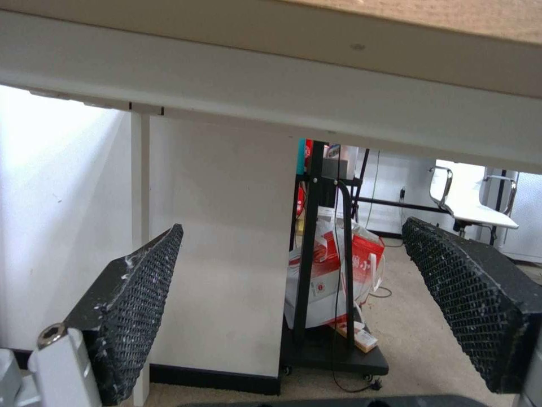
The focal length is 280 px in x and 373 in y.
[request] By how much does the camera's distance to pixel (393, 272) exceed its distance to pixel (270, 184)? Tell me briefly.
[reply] Around 119.9 centimetres deeper.
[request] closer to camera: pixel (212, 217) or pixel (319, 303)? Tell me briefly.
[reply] Pixel (212, 217) is closest.
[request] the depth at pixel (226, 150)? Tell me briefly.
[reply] Maybe 82.5 centimetres.
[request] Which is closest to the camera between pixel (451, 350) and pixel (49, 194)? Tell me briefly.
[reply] Pixel (49, 194) is nearer.
